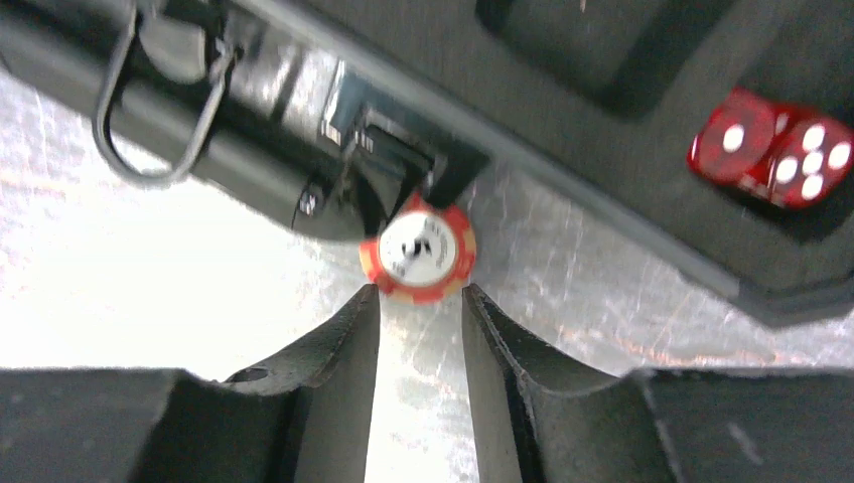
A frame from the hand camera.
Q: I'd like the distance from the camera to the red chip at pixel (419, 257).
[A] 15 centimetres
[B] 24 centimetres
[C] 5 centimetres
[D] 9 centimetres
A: [A] 15 centimetres
